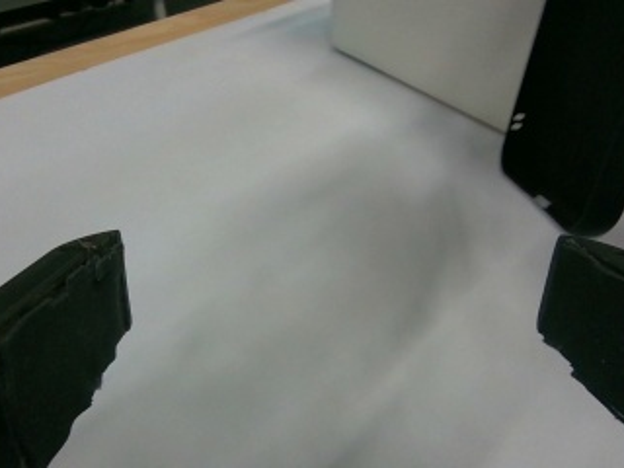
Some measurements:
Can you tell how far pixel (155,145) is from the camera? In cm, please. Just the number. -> 28.8
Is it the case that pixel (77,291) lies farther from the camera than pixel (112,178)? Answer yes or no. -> No.
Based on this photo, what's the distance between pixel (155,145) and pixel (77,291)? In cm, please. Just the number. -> 23.8
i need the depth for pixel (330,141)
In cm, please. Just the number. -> 30.1
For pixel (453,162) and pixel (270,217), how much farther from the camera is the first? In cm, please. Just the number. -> 4.5
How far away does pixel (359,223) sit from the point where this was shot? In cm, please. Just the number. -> 24.9
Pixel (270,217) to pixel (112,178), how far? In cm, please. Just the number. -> 10.6
